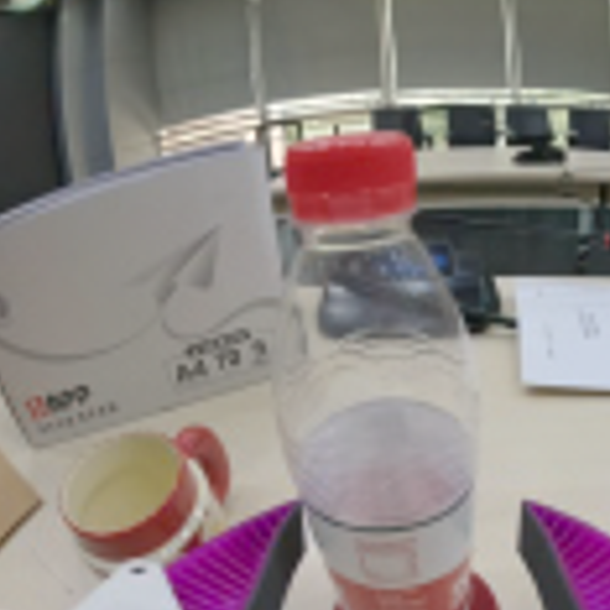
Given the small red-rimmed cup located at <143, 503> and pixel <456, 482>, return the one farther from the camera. That would be the small red-rimmed cup located at <143, 503>.
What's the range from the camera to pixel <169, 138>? Maybe 498.4 cm.
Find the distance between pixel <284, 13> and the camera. Maybe 422.9 cm.
